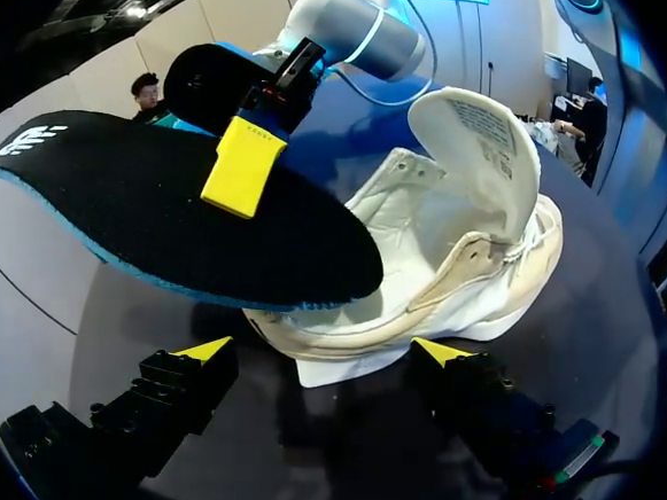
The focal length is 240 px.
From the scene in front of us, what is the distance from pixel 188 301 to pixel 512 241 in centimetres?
30.6

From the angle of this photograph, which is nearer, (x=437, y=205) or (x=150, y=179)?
(x=150, y=179)

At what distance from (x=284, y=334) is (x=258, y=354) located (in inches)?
3.91

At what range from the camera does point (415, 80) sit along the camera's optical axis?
24.18 inches

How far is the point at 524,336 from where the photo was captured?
15.1cm

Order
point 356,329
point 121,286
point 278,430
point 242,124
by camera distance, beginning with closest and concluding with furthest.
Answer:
point 242,124 < point 356,329 < point 278,430 < point 121,286

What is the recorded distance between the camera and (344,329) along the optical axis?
0.114 meters

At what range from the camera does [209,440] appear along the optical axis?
14.2cm

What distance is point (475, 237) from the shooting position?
94 millimetres

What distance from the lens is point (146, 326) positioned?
0.231 metres

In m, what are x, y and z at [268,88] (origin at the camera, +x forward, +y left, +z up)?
(0.122, 0.039, 0.099)

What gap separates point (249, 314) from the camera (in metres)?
0.115

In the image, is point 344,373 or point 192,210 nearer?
point 192,210

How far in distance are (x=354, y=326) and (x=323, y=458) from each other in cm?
11.8

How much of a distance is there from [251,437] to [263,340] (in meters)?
0.091

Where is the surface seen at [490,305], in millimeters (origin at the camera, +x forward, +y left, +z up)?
(135, -106, -37)

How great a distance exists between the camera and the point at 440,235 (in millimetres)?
181

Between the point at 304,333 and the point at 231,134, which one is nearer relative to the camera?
the point at 231,134

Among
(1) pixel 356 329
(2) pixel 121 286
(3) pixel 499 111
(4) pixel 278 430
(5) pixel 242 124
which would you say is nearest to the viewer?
(3) pixel 499 111

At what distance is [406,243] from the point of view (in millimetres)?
185

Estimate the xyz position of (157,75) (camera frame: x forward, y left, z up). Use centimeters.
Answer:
(143.1, 170.4, 173.8)

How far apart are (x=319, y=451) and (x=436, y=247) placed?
18.5 cm

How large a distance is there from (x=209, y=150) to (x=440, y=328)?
151mm
